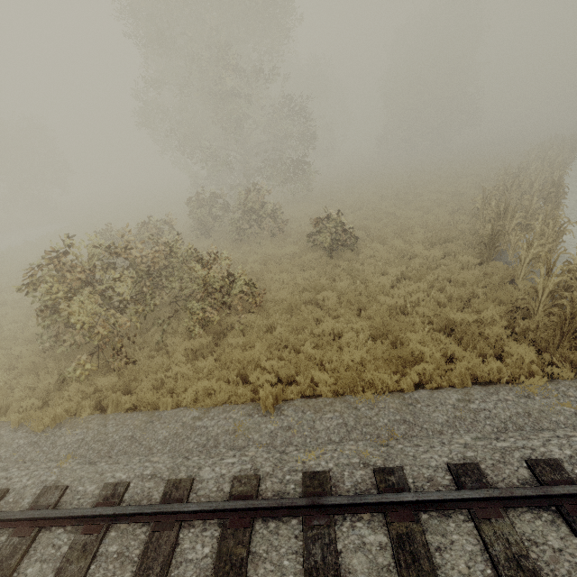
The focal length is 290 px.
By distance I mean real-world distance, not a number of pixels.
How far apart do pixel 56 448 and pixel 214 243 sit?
11821mm

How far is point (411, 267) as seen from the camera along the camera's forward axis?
10.7m

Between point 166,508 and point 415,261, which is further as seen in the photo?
point 415,261

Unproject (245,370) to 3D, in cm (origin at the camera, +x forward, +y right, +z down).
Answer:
(700, -104, 200)

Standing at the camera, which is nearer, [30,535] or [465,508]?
[465,508]

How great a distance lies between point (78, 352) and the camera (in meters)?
8.16

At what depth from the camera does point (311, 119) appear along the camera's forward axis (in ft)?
68.1

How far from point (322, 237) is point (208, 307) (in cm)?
564

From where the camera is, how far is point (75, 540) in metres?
3.87

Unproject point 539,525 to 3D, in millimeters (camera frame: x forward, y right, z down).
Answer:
(3398, 2958, 2788)

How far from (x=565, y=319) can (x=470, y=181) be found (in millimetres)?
19499

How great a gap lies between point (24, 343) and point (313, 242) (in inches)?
432

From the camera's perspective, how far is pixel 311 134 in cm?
2303

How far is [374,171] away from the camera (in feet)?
109

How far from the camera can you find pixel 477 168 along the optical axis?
25.7 meters

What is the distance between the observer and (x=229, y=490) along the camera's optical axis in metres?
4.21

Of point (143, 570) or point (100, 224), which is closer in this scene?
point (143, 570)

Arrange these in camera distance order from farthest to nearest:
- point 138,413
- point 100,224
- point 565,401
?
point 100,224 → point 138,413 → point 565,401

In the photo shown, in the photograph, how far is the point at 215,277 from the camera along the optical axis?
7.80 meters

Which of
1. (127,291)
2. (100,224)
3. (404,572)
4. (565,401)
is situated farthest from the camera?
(100,224)
